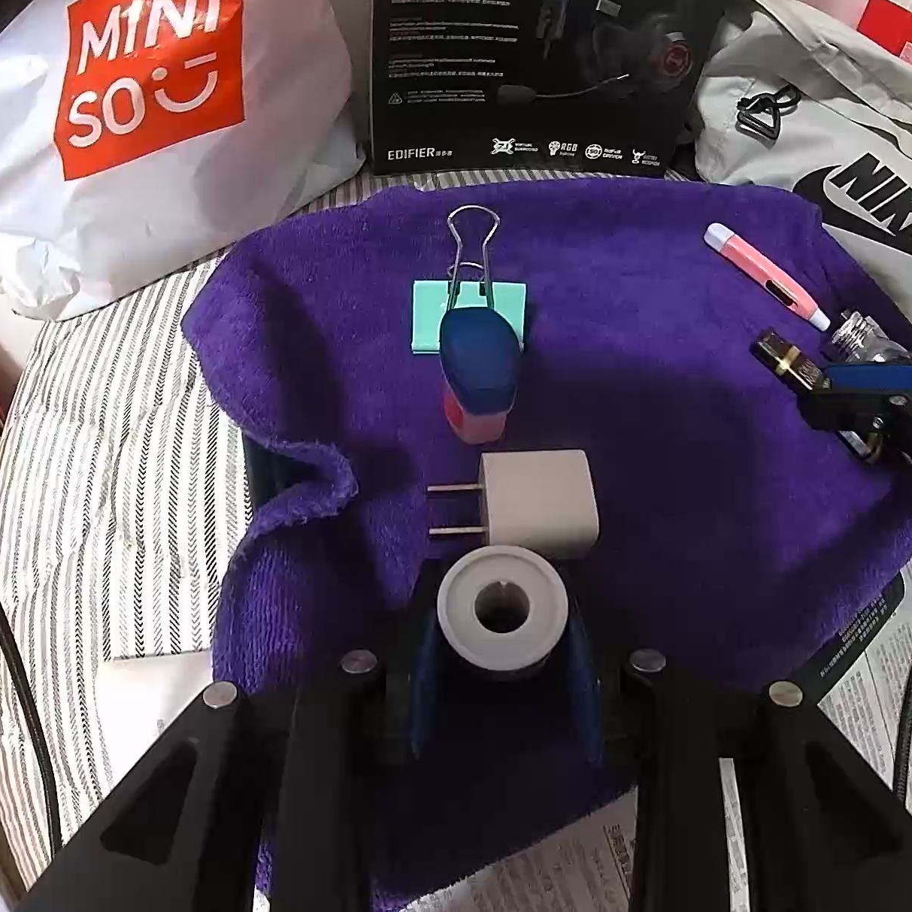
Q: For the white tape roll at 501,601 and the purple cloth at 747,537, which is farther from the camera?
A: That's the purple cloth.
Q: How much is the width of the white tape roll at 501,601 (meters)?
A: Best guess: 0.029 m.
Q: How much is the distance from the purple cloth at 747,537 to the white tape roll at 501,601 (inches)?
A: 3.8 in
